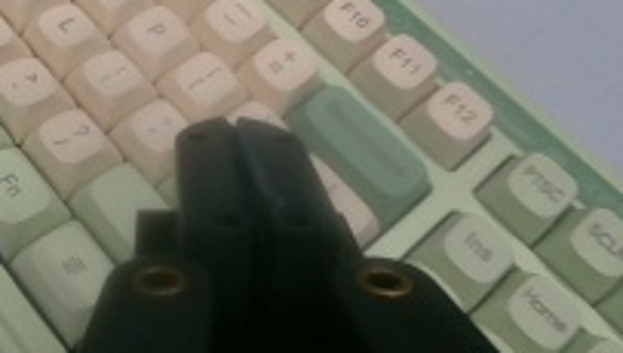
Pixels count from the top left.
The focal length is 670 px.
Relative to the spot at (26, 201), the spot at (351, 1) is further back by 5.2 centimetres.
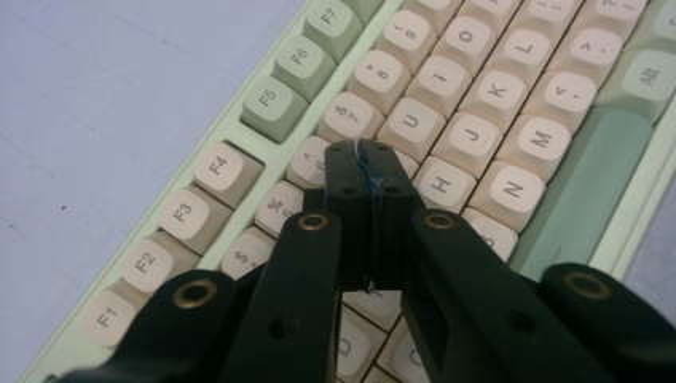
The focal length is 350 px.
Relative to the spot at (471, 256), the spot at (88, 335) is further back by 4.7 centimetres.
